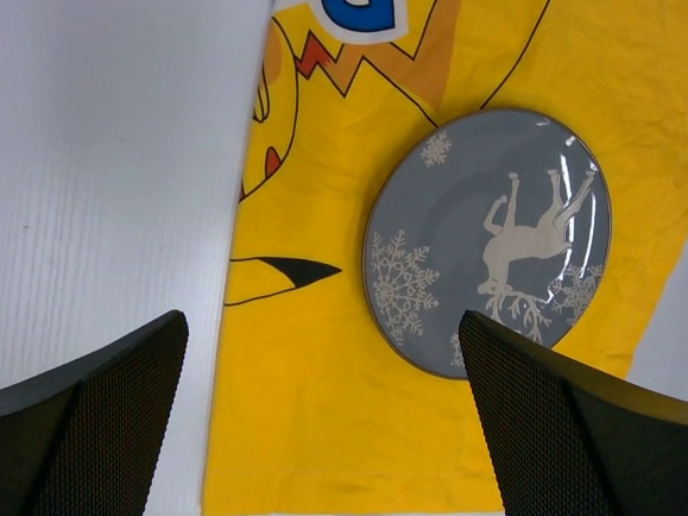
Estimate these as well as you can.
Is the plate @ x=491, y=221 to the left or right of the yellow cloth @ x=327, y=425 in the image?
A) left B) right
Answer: B
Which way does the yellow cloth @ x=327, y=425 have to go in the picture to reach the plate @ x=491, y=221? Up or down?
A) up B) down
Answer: A
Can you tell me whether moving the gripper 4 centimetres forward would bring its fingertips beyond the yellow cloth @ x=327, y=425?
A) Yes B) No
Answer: B
